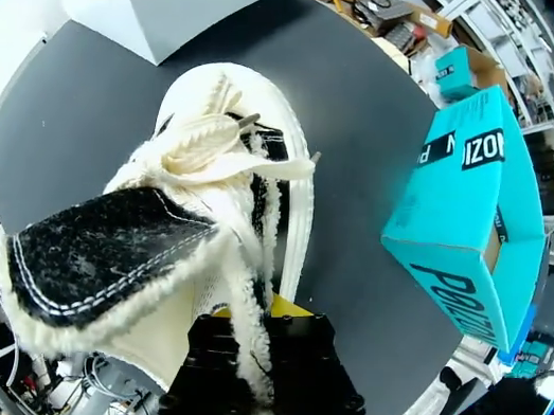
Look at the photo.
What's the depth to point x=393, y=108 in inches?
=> 11.4
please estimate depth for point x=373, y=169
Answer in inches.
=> 10.8
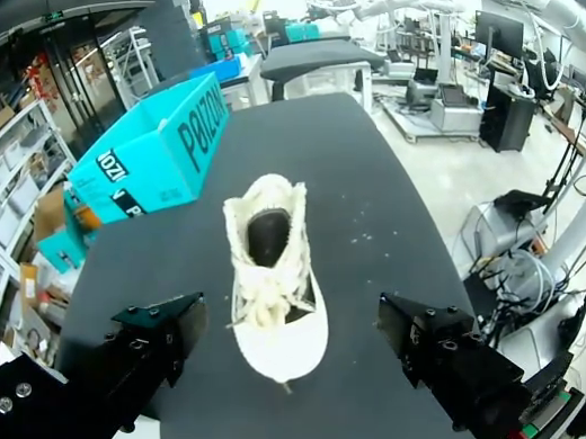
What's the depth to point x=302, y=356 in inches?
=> 7.5
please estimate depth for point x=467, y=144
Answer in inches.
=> 60.6
